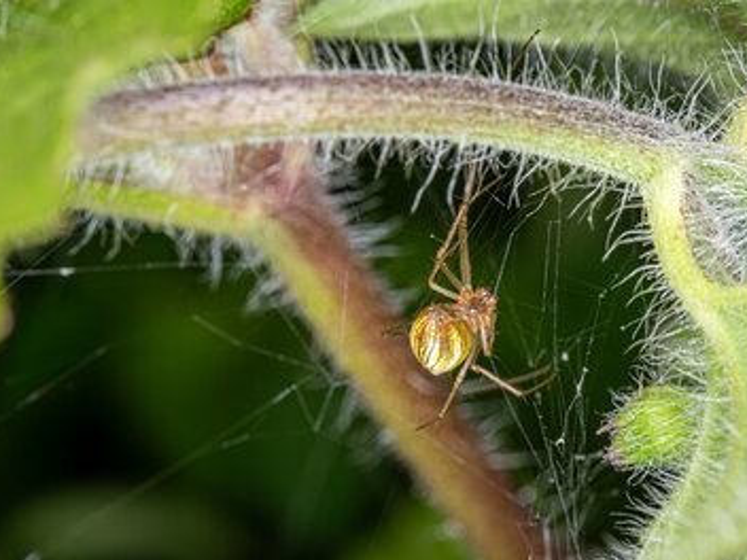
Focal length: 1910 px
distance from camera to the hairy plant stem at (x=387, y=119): 9.1 centimeters
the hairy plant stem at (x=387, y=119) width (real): 0.3 centimeters
